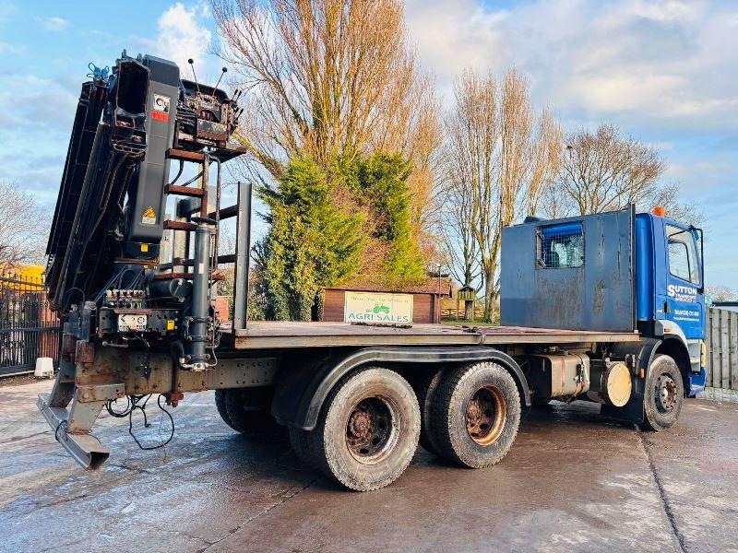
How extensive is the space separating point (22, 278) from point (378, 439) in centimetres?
967

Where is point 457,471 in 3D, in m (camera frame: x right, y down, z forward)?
(0.84, 1.87, 5.40)

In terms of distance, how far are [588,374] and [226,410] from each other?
4.42m

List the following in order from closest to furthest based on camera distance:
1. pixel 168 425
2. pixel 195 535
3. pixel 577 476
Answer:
pixel 195 535 → pixel 577 476 → pixel 168 425

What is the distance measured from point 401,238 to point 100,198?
16047mm

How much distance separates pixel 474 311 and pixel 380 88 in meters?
14.2

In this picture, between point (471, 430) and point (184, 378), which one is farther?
point (471, 430)

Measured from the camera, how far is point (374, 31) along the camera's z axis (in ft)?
62.8

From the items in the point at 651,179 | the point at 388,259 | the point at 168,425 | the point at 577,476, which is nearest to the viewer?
the point at 577,476

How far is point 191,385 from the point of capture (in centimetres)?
443

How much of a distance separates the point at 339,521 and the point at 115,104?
342cm

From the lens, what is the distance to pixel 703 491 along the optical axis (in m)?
4.91

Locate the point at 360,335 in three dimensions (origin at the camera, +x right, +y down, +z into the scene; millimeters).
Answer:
(-72, 492, 4660)

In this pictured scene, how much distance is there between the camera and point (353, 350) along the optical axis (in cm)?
483

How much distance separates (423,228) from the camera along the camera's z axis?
84.7 ft

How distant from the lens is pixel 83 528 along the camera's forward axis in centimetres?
391

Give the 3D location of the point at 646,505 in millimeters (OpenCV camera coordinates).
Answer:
(2214, 1831, 4504)

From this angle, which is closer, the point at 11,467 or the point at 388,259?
the point at 11,467

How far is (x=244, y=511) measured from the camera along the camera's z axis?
4.26 metres

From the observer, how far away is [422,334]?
5129 millimetres

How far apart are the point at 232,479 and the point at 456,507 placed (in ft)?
6.62

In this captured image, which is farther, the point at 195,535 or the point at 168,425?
the point at 168,425

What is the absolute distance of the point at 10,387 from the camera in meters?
9.86
